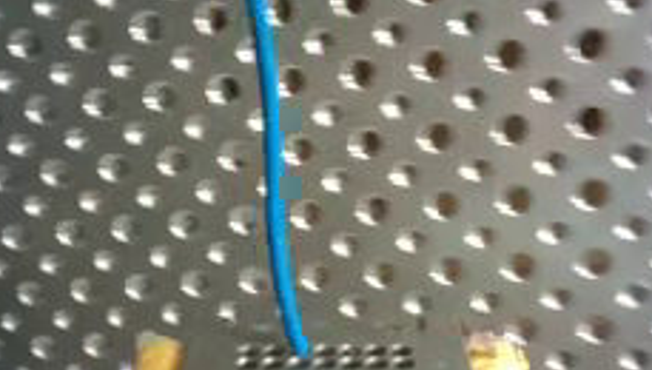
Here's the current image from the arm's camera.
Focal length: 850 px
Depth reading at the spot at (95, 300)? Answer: Estimated at 28.0 cm.
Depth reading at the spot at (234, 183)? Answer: Estimated at 25.7 cm.
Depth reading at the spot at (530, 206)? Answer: Estimated at 24.0 cm.
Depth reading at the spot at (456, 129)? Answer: Estimated at 23.8 cm.
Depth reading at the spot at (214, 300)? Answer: Estimated at 27.0 cm.
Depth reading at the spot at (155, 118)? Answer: Estimated at 25.7 cm.
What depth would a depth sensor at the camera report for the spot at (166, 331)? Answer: About 27.7 cm.
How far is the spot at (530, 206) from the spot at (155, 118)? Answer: 11.3 cm or so.
